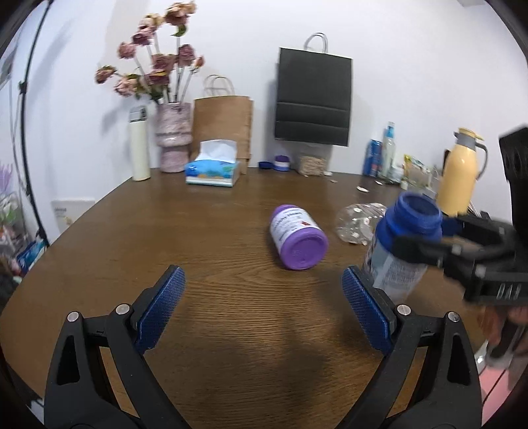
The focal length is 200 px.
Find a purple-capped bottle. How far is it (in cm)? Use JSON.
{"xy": [301, 243], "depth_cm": 24.3}
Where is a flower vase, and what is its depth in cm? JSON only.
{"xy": [173, 118], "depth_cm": 55.9}
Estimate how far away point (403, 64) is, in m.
0.598
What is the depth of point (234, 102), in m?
0.605
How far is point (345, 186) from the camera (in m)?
0.634
